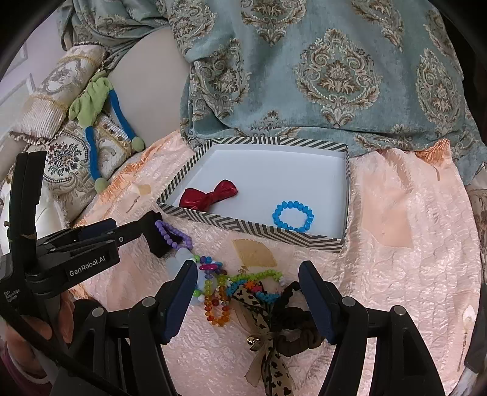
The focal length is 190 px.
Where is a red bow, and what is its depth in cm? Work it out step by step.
Pixel: (195, 199)
Endpoints: (179, 204), (237, 190)
Size in the image = sqrt((237 - 179)**2 + (204 - 190)**2) = 60 px
Physical size ~ 11.1 cm
Depth = focal length * physical size / size in the image = 190 * 11.1 / 60 = 35.1 cm
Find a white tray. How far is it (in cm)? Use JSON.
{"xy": [271, 171], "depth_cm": 36.7}
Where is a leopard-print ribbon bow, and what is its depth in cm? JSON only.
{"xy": [268, 365], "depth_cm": 13.3}
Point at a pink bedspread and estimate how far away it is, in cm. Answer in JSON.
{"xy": [394, 244], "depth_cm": 20.6}
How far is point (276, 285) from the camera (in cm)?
22.2
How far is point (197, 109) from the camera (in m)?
0.472
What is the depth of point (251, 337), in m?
0.176
